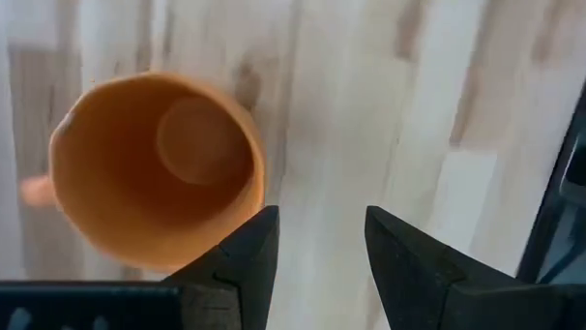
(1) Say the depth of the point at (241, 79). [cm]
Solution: About 21.6 centimeters.
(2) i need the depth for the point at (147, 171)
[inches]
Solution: About 7.9 inches.
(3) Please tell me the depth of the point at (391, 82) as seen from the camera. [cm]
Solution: About 22.2 centimeters.
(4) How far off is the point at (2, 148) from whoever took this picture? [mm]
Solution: About 217 millimeters.
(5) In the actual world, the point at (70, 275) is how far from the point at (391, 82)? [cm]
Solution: About 28.3 centimeters.
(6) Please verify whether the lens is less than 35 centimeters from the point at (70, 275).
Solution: Yes.
